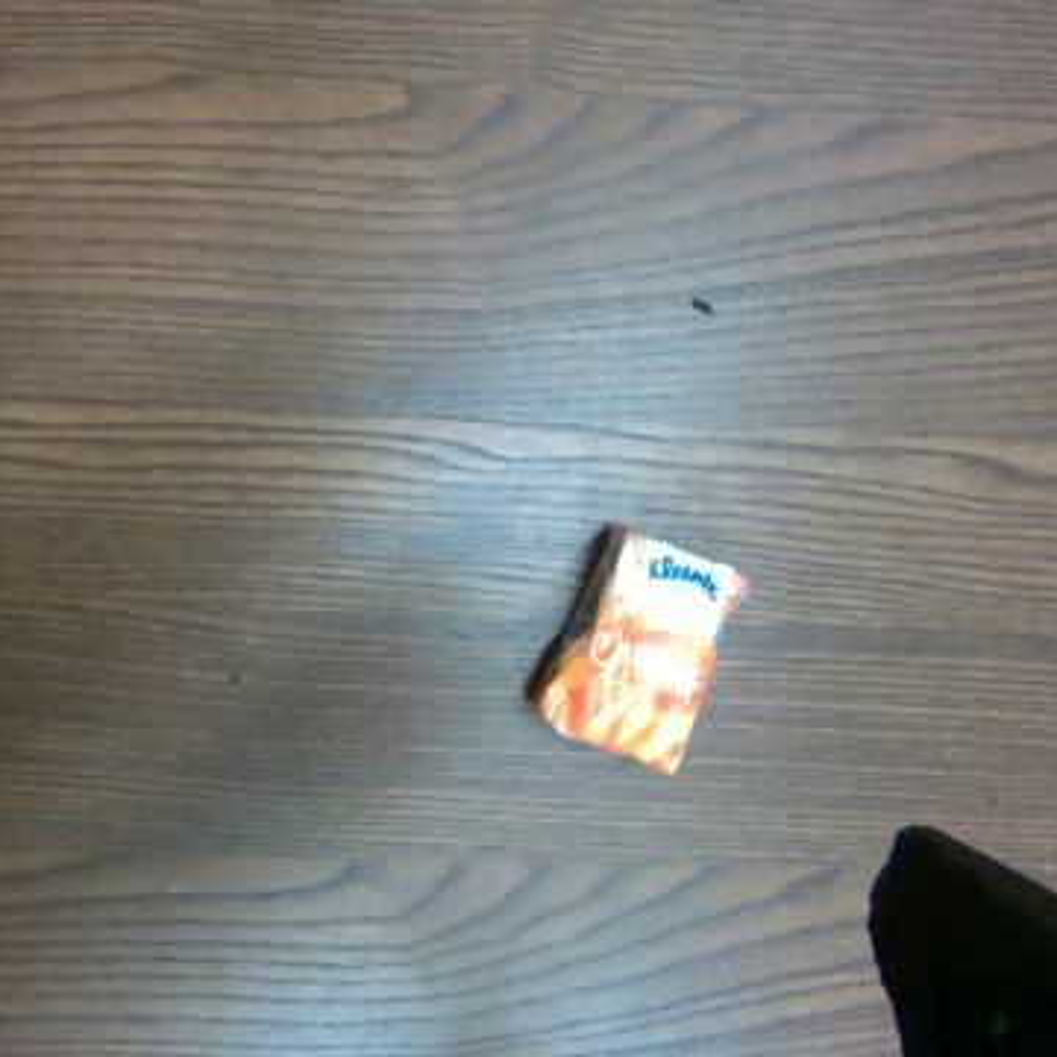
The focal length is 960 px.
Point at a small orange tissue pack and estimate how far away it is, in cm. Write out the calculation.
Pixel: (629, 670)
Edge pixels: (601, 746), (678, 549)
Span in pixels = √((678 − 601)² + (746 − 549)²) = 212 px
Actual span ≈ 7.3 cm
Depth = focal length × actual span / span in pixels = 960 × 7.3 / 212 = 33.1 cm
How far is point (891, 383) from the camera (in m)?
0.36
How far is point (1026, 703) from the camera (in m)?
0.36
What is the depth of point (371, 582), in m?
0.35
